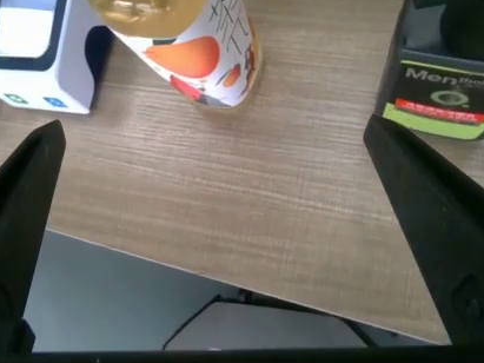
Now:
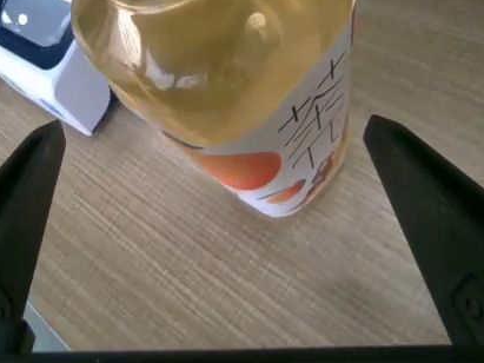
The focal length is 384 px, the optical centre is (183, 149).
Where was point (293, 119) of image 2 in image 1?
[214, 14]
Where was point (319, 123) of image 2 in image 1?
[231, 18]
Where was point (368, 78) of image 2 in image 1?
[261, 3]
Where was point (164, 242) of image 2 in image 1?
[169, 158]
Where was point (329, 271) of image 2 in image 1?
[279, 126]
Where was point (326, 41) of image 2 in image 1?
out of view
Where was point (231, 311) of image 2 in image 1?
[229, 178]
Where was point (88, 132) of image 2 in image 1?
[87, 110]
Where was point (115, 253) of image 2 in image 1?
[139, 180]
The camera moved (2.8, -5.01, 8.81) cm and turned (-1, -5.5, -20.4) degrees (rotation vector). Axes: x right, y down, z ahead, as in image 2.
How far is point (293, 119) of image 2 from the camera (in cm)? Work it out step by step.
Same point in image 1: (214, 14)
Lens distortion: small
With the camera's turn undone = (214, 14) rotated by (1, 5.5, 20.4) degrees = (299, 30)
Parallax in y = 30 - 119 = -89 px
Pixels from centre = 30 - 149 = -119 px
Depth = (focal length * move down - pixels from centre * move ahead) / parallax = (384 * (-5.01) - (-119) * 8.81) / (-89) = (-1923.84 - (-1048.39)) / (-89) = -875.45 / (-89) = 9.8 cm
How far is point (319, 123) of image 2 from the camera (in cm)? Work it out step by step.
Same point in image 1: (231, 18)
Lens distortion: small
With the camera's turn undone = (231, 18) rotated by (1, 5.5, 20.4) degrees = (314, 40)
Parallax in y = 40 - 123 = -83 px
Pixels from centre = 40 - 149 = -109 px
Depth = (focal length * move down - pixels from centre * move ahead) / parallax = (384 * (-5.01) - (-109) * 8.81) / (-83) = (-1923.84 - (-960.29)) / (-83) = -963.55 / (-83) = 11.6 cm
